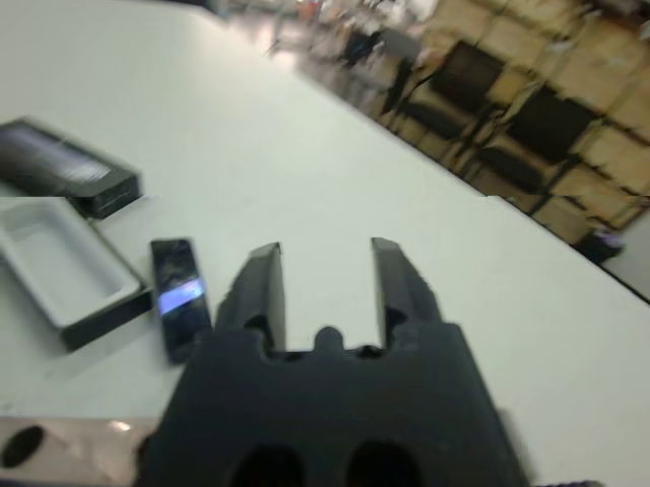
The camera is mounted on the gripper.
The surface at <443, 41> from the lid @ <61, 166>, distance (cm)? Answer in a sentence.
Going straight from the surface at <443, 41> to the lid @ <61, 166> covers 256.9cm.

i need the depth for the lid @ <61, 166>
(Unit: cm) Answer in a sentence.
From the viewpoint of this photo, the lid @ <61, 166> is 21.1cm away.

Depth reading at the box @ <63, 266> (cm)? Tell me briefly.
The z-distance from the camera to the box @ <63, 266> is 18.3cm.

Checking: how far is the surface at <315, 99> from my camera right now (cm)? Tell me briefly.
The surface at <315, 99> lies at roughly 55.5cm from the camera.

hey which is further back, the surface at <400, 33> or the surface at <229, 184>
Answer in a sentence.
Between the surface at <400, 33> and the surface at <229, 184>, the one lying at greater depth is the surface at <400, 33>.

How far away does the surface at <506, 154> sit from the point where this was shot (cm)? Answer in a sentence.
The estimated depth of the surface at <506, 154> from the camera is 190.9cm.

For this image, determine the depth of the surface at <443, 41>. (Unit: cm) Tell me briefly.
The surface at <443, 41> appears at a camera distance of 209.3cm.

